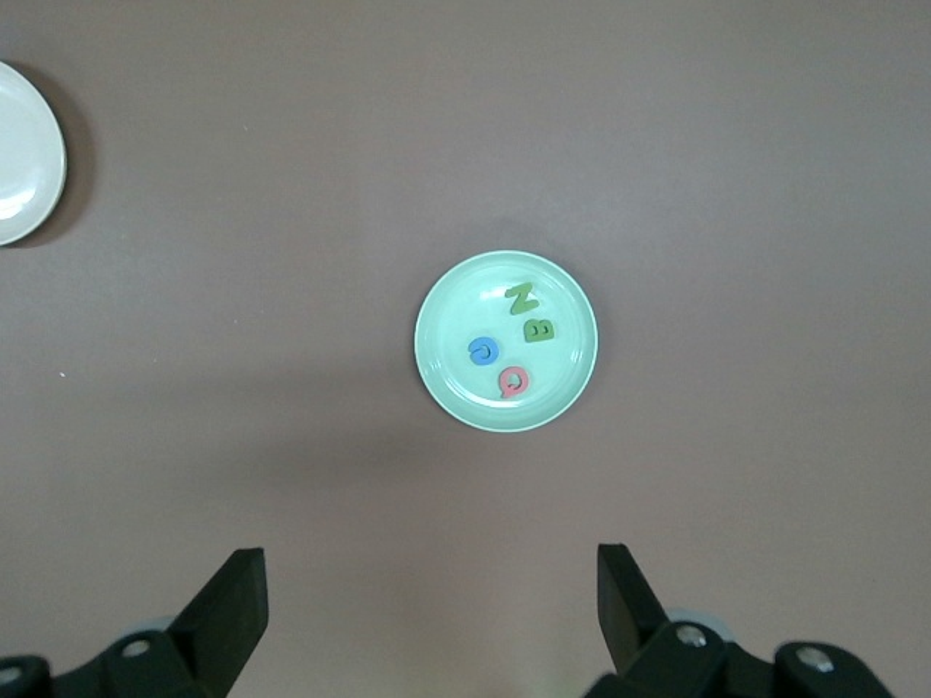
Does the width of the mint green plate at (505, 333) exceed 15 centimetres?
Yes
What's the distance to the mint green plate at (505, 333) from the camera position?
Around 62.8 centimetres
